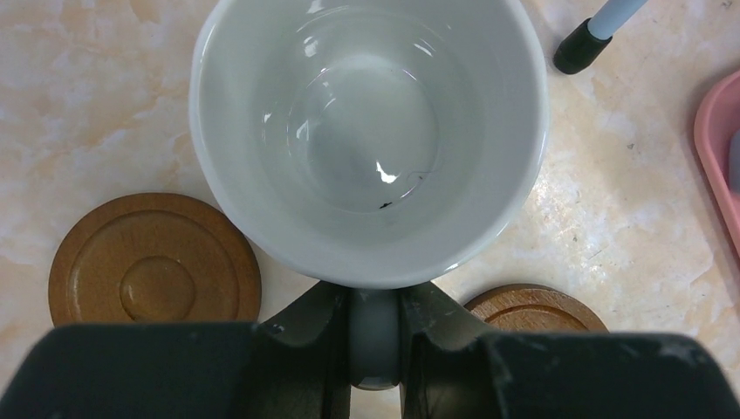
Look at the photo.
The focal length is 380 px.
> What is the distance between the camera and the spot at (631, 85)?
The camera is 0.220m from the spot at (631, 85).
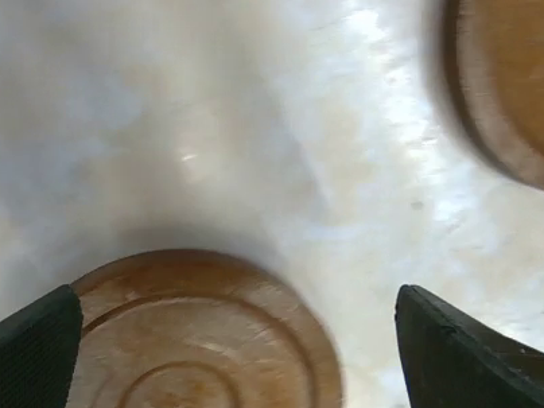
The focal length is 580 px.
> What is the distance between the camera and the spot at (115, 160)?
The camera is 0.163m from the spot at (115, 160).
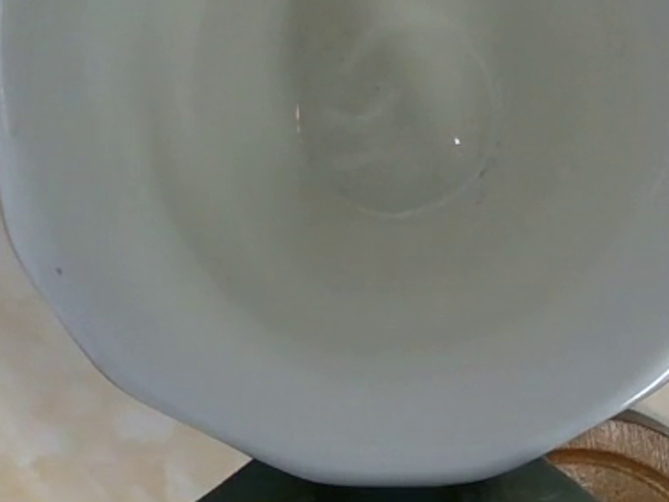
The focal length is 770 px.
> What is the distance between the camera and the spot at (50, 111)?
The camera is 0.087m from the spot at (50, 111).
